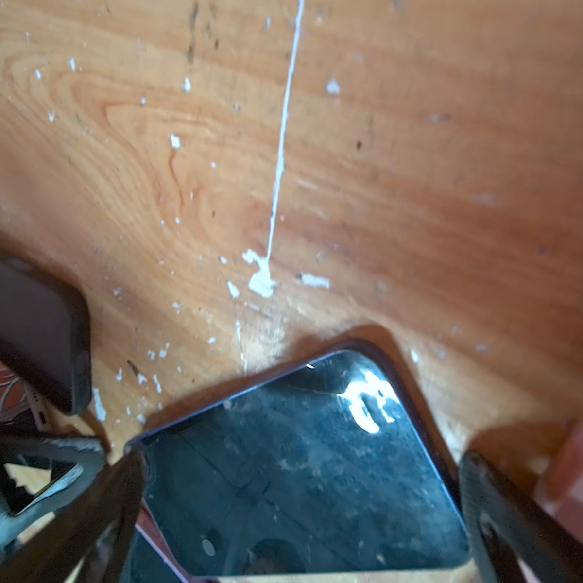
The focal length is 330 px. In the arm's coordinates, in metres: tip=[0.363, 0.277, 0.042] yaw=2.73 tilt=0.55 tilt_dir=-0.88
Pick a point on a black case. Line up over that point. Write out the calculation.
Black case: pixel (14, 306)
Going straight down, the gripper lands at: (321, 432)
Offset right in the picture ≈ -0.207 m
Offset up in the picture ≈ 0.011 m
Picture right, in the arm's axes = (cos(yaw), sin(yaw)) = (cos(2.73), sin(2.73)) = (-0.916, 0.400)
Picture up, in the arm's axes = (-sin(yaw), cos(yaw)) = (-0.400, -0.916)
Move = offset right × picture right + offset up × picture up = -0.207 × (-0.916, 0.400) + 0.011 × (-0.400, -0.916) = (0.185, -0.093) m
Target = tip + move = (0.363, 0.277) + (0.185, -0.093) = (0.548, 0.184) m
Length of the move = √(0.185² + (-0.093)²) = 0.207 m
Lined up to begin with (within 0.02 m)? 0.207 ≥ 0.02, so no
